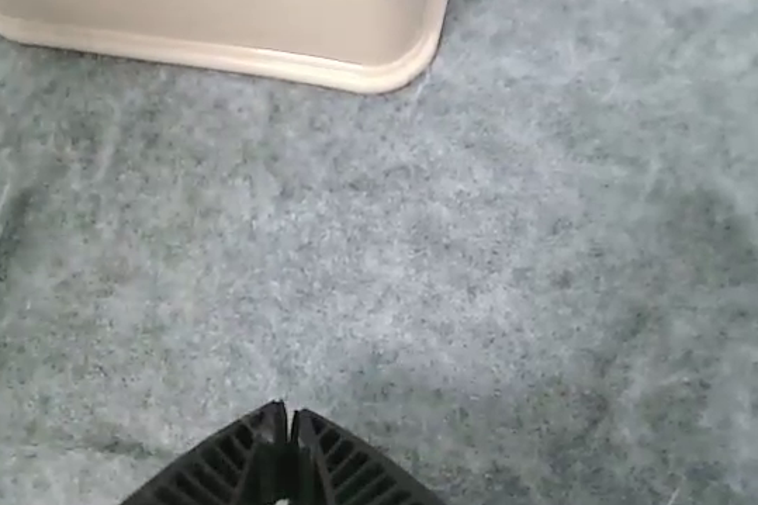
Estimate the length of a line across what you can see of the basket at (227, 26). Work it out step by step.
True size: about 13.3 cm
Edges: (4, 37), (439, 37)
Apparent size = 439 - 4 = 435 px
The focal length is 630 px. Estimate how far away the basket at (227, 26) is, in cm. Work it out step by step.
Distance = focal length * true size / apparent size = 630 * 13.3 / 435 = 19.3 cm
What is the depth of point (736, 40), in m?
0.174
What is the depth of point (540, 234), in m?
0.165
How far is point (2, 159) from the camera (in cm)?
18.8
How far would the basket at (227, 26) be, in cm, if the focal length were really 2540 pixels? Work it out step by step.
Distance = focal length * true size / apparent size = 2540 * 13.3 / 435 = 77.7 cm
